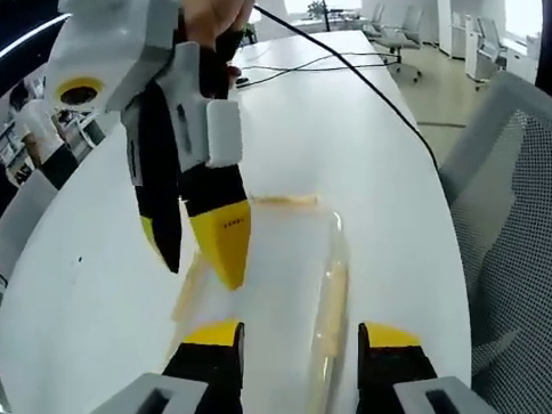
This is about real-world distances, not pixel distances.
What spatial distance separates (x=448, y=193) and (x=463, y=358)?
22.0cm

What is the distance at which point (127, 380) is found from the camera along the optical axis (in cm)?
18.0

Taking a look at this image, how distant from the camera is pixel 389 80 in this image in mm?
516

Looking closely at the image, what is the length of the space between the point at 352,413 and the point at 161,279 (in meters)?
0.25

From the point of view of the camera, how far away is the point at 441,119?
1707 millimetres

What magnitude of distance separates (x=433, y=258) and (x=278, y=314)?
0.529 feet

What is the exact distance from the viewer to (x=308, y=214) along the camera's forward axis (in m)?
0.28

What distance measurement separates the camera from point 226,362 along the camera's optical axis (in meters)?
0.07

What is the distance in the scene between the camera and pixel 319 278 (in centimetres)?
22.1

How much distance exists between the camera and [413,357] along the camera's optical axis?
62 millimetres

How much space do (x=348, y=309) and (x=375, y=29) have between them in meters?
3.22

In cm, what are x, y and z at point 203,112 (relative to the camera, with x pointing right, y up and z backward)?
(-3.3, 4.2, -9.9)

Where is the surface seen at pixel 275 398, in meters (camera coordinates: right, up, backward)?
(-0.005, -0.157, -0.153)

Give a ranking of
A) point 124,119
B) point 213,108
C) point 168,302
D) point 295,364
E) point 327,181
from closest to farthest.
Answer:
point 213,108 < point 124,119 < point 295,364 < point 168,302 < point 327,181

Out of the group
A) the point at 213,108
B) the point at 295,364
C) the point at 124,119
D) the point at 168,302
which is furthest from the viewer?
the point at 168,302

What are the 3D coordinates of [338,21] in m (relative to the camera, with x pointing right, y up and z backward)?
(0.665, 2.232, -2.183)

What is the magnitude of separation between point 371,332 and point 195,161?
11.0 centimetres

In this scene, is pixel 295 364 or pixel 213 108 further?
pixel 295 364

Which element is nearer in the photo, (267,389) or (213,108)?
(213,108)

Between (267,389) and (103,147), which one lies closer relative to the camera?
(267,389)

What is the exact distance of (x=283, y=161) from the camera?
362 mm

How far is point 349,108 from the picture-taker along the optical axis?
0.43 metres

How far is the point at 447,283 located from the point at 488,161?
0.514ft
